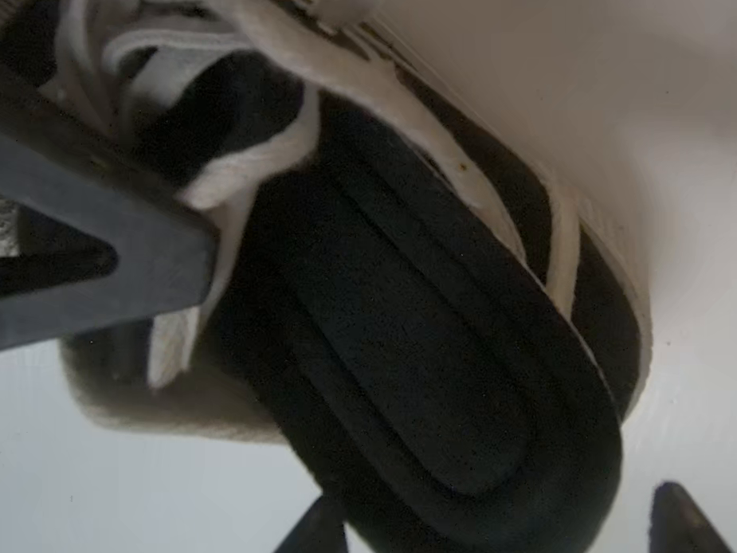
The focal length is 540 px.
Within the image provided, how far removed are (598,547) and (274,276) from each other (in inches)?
6.93

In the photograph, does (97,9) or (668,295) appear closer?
(97,9)

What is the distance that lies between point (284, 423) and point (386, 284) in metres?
0.037

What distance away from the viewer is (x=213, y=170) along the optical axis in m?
0.107

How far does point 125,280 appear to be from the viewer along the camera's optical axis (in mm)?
109

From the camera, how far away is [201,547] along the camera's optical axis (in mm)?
261

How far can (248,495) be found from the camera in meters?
0.248

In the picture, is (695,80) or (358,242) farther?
(695,80)

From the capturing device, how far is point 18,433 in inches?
10.33

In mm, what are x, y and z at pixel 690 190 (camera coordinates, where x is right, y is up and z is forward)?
(111, 27, 164)

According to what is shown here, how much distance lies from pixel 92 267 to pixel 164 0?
0.048 meters

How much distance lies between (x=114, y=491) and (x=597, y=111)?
24.3 centimetres

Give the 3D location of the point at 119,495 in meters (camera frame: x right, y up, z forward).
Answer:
(-0.100, -0.084, 0.262)

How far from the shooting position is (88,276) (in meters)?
0.109

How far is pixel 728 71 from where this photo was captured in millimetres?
150

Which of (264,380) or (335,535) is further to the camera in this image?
(264,380)

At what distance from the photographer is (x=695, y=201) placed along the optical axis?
165mm
